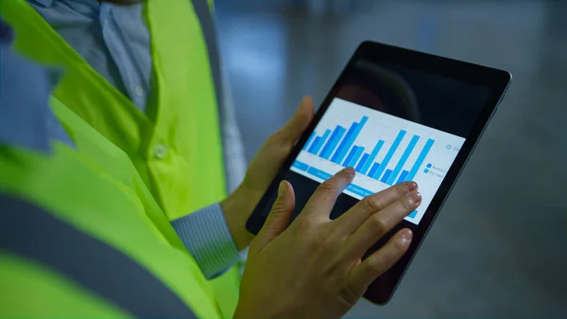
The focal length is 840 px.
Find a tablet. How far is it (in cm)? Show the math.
Pixel: (392, 136)
Endpoints: (254, 233), (475, 64)
Size in the image = sqrt((475 - 254)**2 + (233 - 64)**2) = 278 px
Physical size ~ 23.5 cm
Distance from the camera = focal length * physical size / size in the image = 840 * 23.5 / 278 = 71.0 cm
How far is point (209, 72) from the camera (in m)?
0.829
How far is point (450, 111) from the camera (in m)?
0.691
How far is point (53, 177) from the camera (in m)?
0.498
